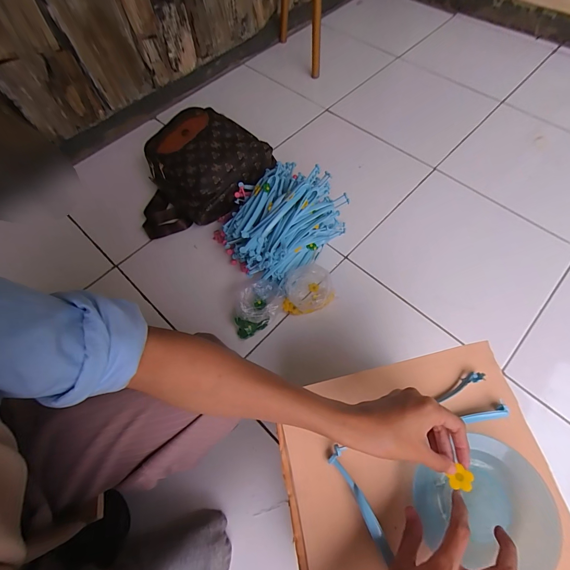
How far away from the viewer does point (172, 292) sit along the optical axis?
780 mm

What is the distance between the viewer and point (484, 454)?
0.34 metres

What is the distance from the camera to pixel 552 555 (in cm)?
28.4

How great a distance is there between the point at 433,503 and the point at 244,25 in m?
1.29

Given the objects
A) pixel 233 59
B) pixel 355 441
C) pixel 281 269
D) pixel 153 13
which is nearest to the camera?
pixel 355 441

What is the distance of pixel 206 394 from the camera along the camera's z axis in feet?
0.93

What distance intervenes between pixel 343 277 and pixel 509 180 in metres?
0.85

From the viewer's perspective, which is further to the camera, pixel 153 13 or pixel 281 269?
pixel 153 13

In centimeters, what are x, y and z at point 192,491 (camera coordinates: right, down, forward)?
(-16.0, 35.7, 54.1)

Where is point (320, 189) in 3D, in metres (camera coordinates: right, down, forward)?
(0.073, -0.199, 0.651)

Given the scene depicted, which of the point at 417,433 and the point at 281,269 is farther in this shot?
the point at 281,269

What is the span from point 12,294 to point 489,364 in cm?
48.0

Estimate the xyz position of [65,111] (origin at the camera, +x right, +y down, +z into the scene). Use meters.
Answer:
(-0.567, -0.447, 0.807)

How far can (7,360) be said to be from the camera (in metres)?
0.19

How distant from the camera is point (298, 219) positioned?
650 mm

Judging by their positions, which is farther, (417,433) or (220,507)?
(220,507)

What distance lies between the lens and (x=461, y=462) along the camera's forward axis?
30.4 cm

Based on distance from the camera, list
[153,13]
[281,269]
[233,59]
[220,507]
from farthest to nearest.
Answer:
1. [233,59]
2. [153,13]
3. [281,269]
4. [220,507]

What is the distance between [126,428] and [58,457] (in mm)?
94

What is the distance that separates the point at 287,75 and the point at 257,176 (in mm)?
535

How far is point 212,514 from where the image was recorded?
0.52m

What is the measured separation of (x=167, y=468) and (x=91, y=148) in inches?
36.08

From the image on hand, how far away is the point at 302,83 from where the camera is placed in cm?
102.2
